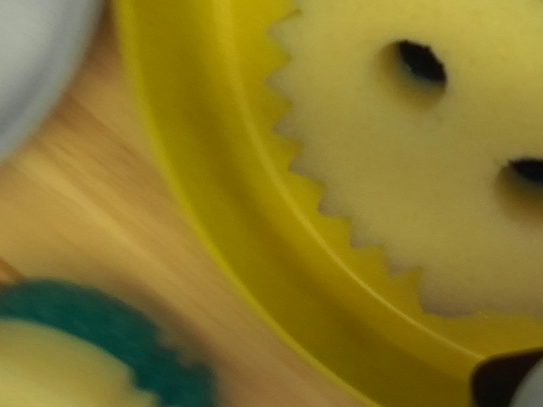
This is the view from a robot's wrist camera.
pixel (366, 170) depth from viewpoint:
17.9 cm.
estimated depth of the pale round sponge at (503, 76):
15.1 cm.
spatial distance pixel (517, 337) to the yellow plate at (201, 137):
10.7 cm.
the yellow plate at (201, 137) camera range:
21.4 cm.
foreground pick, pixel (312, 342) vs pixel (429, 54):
Pixel (429, 54).
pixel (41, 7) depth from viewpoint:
22.5 cm.
